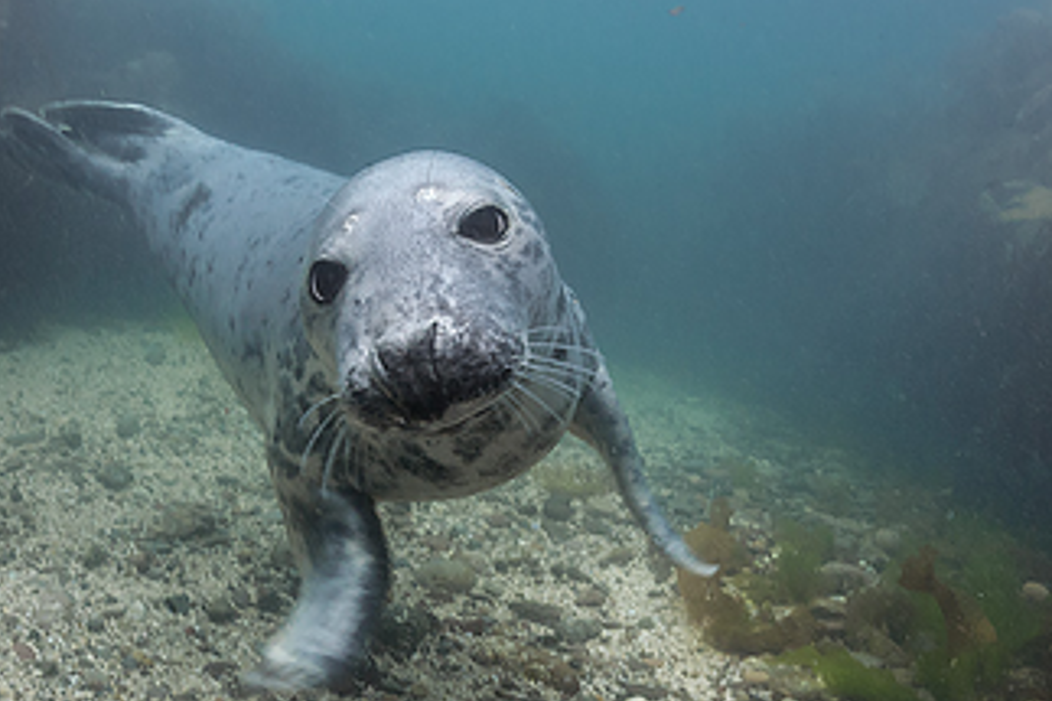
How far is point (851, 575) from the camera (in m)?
3.737
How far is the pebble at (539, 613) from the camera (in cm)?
293.6
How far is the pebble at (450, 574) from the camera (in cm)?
310.4
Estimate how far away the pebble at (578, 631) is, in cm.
284.4
